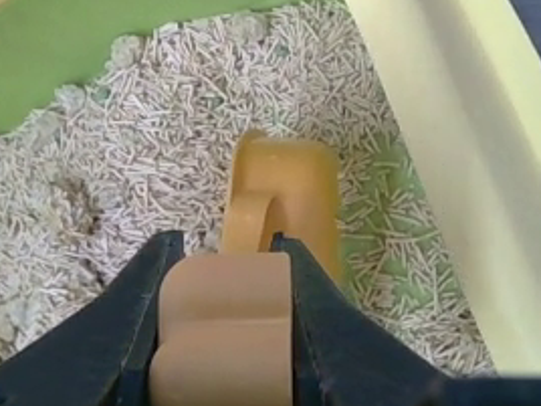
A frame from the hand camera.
The range from the camera to the point at x=376, y=281 is 304 mm.
Of the point at x=146, y=184 and the point at x=447, y=192, the one sitting further away is the point at x=146, y=184.
Looking through the camera, the point at x=313, y=207 is about 228 mm away.
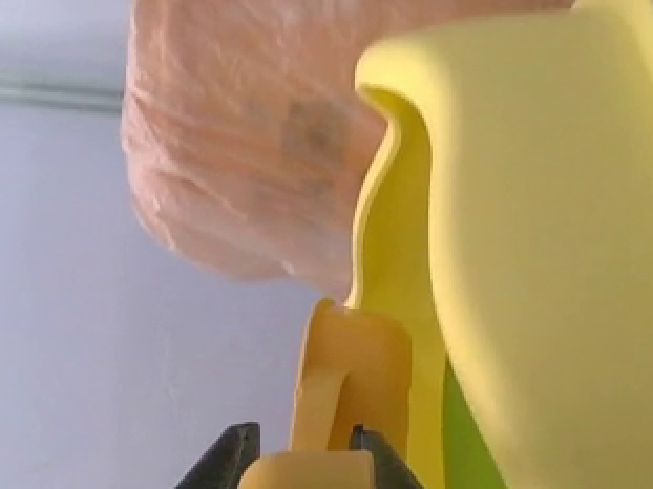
The range from the camera to the point at x=145, y=288 is 967 mm.
Of the point at x=626, y=22 and the point at x=51, y=7, the one sitting further away is the point at x=51, y=7.
Looking through the camera, the point at x=274, y=387 is about 943 mm away.
